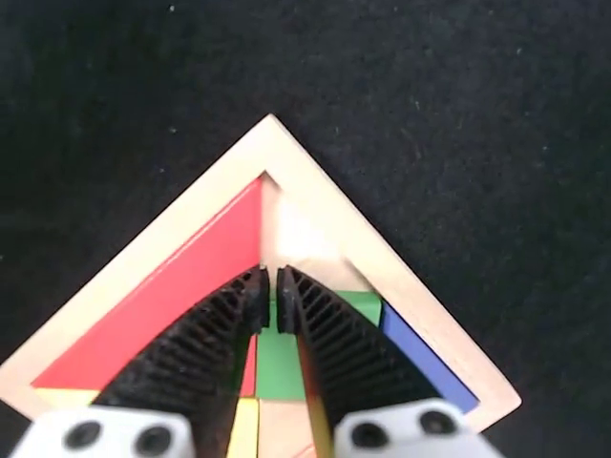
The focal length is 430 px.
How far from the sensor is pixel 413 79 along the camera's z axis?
118mm

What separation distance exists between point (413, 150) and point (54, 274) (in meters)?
0.113

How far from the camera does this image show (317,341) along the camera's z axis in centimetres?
9.9

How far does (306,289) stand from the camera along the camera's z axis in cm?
12.0

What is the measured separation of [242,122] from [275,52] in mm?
20

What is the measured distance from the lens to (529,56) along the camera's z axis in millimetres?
117

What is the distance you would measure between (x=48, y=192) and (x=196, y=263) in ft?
0.152

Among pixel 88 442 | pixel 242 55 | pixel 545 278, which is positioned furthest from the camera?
pixel 545 278

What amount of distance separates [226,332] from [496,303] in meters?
0.090

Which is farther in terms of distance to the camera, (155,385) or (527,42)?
(527,42)

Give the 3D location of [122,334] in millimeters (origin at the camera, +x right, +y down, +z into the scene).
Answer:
(-54, 34, 133)

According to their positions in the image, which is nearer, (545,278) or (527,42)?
(527,42)

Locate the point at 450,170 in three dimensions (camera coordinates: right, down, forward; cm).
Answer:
(4.3, -1.5, 12.6)

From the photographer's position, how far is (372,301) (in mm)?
133

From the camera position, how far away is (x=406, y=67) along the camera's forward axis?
117 millimetres

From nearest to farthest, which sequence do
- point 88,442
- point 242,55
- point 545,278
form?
point 88,442 → point 242,55 → point 545,278

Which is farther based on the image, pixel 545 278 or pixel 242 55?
pixel 545 278

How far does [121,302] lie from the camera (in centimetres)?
13.0

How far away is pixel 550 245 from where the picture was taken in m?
0.134

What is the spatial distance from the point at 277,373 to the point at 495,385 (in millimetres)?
73

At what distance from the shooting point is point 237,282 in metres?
0.119

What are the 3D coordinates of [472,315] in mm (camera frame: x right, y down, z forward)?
(56, 30, 142)

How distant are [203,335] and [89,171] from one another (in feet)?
0.195
